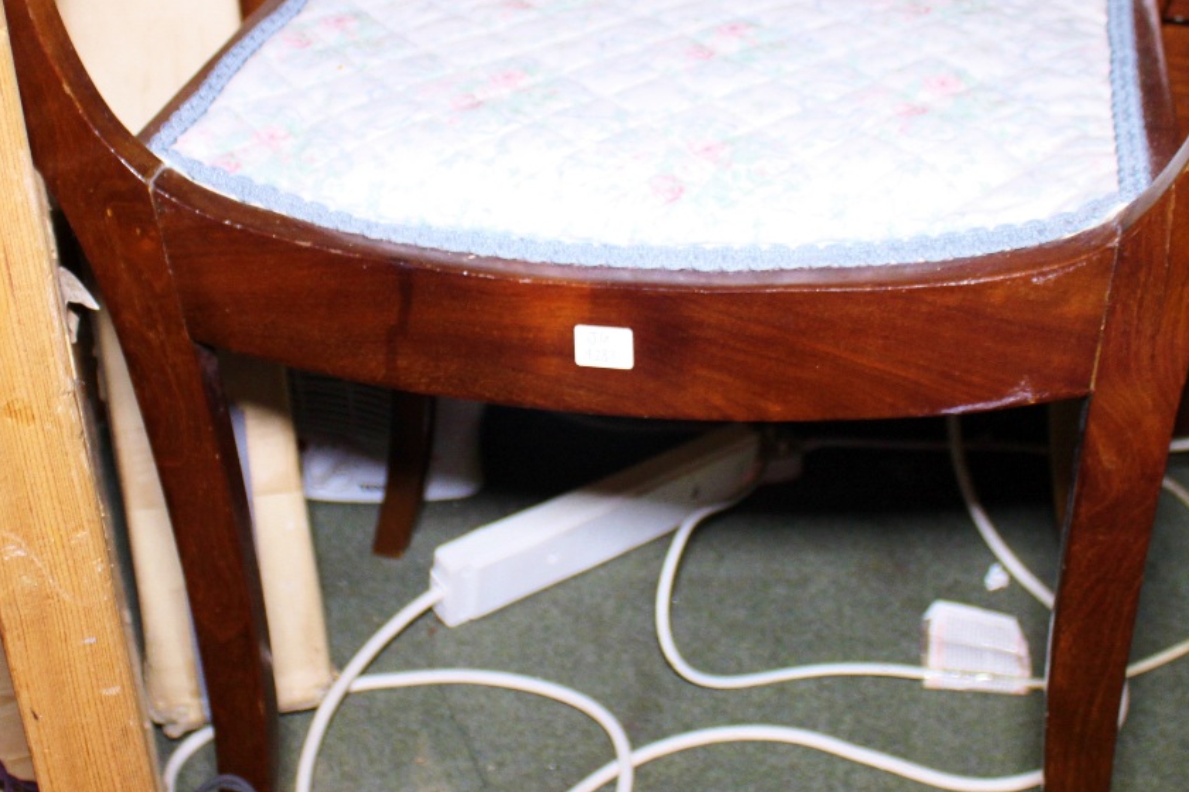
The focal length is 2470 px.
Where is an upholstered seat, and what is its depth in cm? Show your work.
Position in the image: (681, 112)
Endpoints: (179, 105), (1141, 112)
Size in pixels = √((1141 − 179)² + (112 − 105)²) = 962 px
Actual size ≈ 44.8 cm
Distance from the camera = focal length × actual size ÷ size in pixels = 2470 × 44.8 ÷ 962 = 115.0 cm
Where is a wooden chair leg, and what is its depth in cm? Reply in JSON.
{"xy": [214, 567], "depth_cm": 120.7}
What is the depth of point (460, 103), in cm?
115.9
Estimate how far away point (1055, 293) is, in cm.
106.5
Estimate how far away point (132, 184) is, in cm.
110.4
